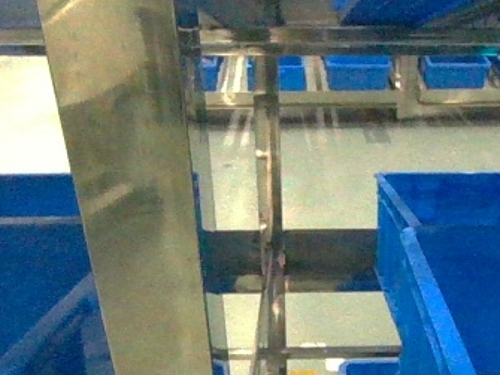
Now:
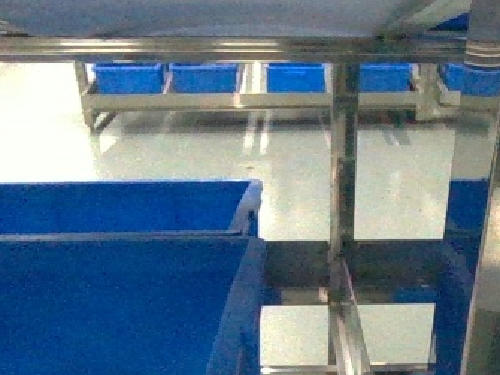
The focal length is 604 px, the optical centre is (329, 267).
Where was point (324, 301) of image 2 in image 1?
[257, 288]
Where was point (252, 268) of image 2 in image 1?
hidden
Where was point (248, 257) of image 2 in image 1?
hidden
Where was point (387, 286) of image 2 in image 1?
[319, 274]
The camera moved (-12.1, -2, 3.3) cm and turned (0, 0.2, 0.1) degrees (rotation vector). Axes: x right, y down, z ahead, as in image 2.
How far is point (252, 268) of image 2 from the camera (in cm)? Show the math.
In image 1: hidden, so can't triangulate
Depth by eye: about 52.2 cm
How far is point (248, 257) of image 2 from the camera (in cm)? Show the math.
In image 1: hidden, so can't triangulate
Depth by eye: about 55.3 cm
